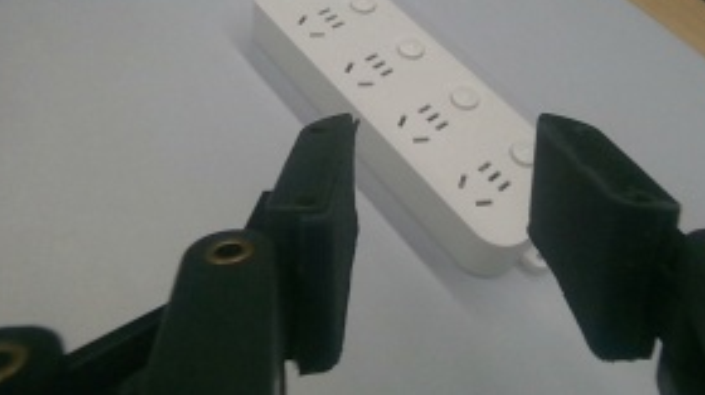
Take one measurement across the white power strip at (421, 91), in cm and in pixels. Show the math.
Real size ≈ 6.9 cm
Edge pixels: (361, 147), (456, 60)
Apparent size = √((456 - 361)² + (147 - 60)²) = 129 px
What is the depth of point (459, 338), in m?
0.232
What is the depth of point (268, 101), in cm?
29.6
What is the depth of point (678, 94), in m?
0.348
